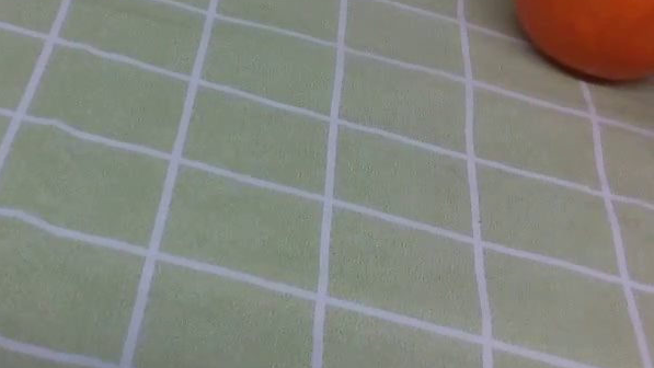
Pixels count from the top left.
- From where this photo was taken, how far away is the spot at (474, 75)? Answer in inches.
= 14.0
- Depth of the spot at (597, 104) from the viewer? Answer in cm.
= 36.8
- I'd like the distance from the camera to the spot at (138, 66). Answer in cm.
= 29.8
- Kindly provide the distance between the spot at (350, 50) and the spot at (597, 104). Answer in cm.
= 9.3
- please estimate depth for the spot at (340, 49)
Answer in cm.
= 34.0
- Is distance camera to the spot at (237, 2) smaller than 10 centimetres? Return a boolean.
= false
